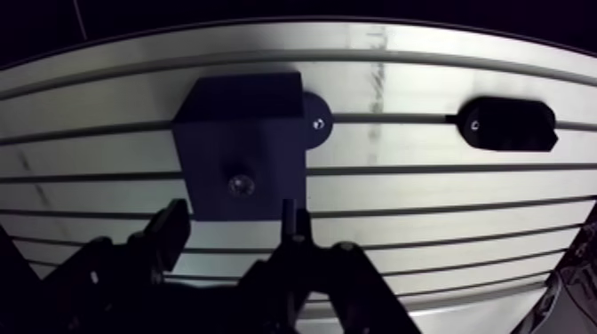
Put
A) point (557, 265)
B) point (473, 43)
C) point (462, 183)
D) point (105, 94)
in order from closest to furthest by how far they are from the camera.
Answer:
1. point (473, 43)
2. point (105, 94)
3. point (462, 183)
4. point (557, 265)

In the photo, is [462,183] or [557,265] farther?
[557,265]

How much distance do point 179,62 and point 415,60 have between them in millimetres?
174

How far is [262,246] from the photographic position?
0.341 m

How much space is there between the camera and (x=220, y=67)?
0.230 meters

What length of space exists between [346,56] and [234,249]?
0.225 metres

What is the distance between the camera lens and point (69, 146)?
265 millimetres

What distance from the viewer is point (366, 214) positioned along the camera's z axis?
1.046ft

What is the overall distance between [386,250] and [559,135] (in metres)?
0.221

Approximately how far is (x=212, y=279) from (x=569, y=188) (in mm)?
435

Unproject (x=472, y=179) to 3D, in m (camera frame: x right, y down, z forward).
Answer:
(0.167, 0.003, 0.291)

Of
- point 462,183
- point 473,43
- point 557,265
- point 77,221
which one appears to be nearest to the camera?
point 473,43

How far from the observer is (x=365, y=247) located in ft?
1.142

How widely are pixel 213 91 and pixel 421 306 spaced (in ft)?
1.259

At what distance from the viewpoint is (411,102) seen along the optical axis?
245 mm

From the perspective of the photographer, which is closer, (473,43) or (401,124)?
(473,43)

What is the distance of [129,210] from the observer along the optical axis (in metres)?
0.312

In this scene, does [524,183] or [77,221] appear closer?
[524,183]

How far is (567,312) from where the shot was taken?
1642 millimetres

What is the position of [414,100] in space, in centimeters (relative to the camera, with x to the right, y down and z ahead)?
(9.1, -5.7, 24.4)

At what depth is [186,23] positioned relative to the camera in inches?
8.41

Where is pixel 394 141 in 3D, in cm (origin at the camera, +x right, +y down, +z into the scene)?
(8.0, -2.8, 26.7)

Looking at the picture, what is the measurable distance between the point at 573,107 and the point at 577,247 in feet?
7.219
